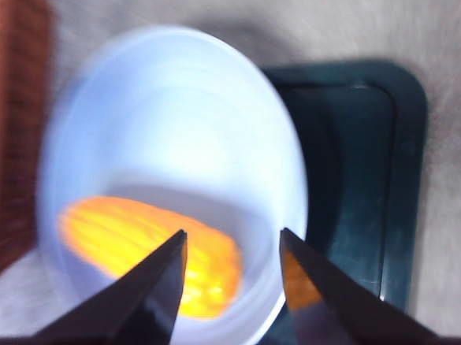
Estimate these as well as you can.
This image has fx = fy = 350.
If I push the wicker basket @ (13,14) from its left side, will it move toward the centre or away from the centre of the photo? Toward the centre.
For someone behind the camera facing the same way, is the wicker basket @ (13,14) on their right-hand side? No.
